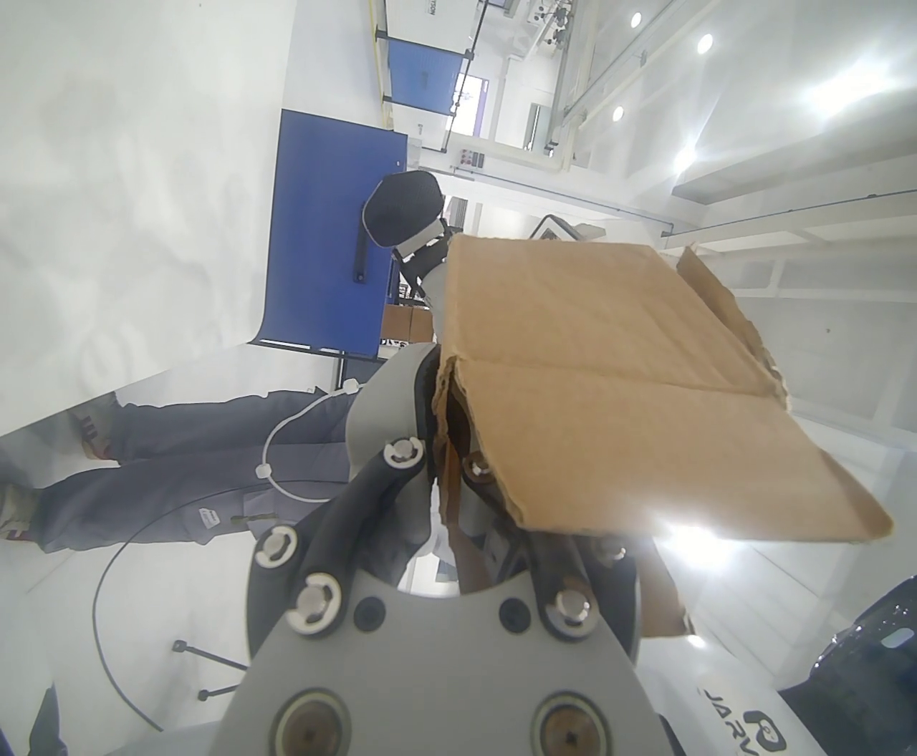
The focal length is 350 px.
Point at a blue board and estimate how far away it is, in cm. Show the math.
Pixel: (332, 164)
Edge pixels: (317, 348), (345, 122)
Span in pixels = sqrt((345 - 317)**2 + (348 - 122)**2) = 228 px
Real span ~ 39.9 cm
Distance from the camera = focal length * real span / span in pixels = 350 * 39.9 / 228 = 61.2 cm
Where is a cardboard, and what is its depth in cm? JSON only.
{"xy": [625, 397], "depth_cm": 9.7}
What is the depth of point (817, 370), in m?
3.649
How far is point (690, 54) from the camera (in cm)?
392.2
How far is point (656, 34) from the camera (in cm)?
393.5
